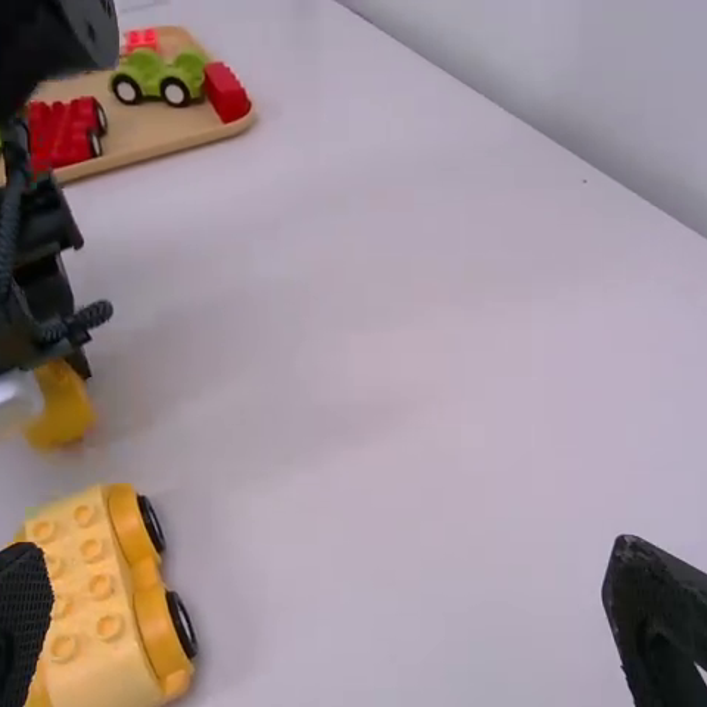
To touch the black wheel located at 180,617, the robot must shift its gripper 0.055 meters left, 0.113 meters down and 0.086 meters forward.
